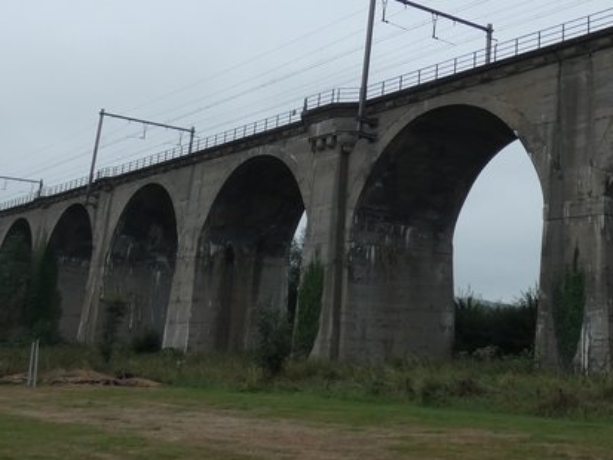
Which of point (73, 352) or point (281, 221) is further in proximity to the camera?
point (281, 221)

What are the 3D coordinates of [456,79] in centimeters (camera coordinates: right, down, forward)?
(626, -629, 3636)

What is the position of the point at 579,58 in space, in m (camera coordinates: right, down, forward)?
(9.82, -6.16, 30.75)

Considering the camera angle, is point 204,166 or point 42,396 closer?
point 42,396

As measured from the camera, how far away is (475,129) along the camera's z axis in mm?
39131

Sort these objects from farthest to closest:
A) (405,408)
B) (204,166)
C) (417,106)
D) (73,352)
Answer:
(204,166) > (73,352) > (417,106) > (405,408)

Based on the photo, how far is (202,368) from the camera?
39918 mm

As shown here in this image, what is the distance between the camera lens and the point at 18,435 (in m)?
17.1

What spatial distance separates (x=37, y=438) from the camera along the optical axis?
1656cm

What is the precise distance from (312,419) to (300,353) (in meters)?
20.6

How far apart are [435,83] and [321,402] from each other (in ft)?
53.4

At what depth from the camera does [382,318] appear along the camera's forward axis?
41740mm

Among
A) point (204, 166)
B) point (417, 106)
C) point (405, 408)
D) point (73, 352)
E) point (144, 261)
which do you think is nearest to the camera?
point (405, 408)

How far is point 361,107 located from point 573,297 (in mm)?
15736

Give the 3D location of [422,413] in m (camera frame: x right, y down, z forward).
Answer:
(3.05, 4.75, 23.34)

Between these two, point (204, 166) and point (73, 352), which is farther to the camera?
point (204, 166)

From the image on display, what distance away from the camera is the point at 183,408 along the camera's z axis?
24481 mm

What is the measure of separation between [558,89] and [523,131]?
7.14ft

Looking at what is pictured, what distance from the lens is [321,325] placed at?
41330 millimetres

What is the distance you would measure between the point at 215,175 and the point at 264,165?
12.6 ft

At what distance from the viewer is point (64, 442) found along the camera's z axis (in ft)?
52.2

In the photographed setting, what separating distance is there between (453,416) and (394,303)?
65.2 feet

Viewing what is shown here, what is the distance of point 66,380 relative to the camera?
36.0m
